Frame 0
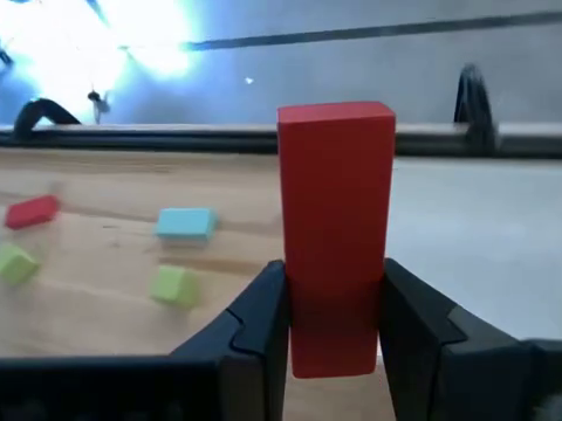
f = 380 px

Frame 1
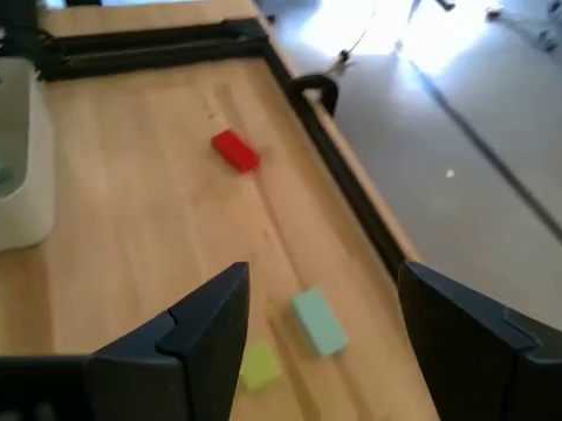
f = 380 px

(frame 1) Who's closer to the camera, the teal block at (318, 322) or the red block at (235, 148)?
Looks like the teal block.
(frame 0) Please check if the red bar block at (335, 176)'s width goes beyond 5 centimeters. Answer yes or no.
No
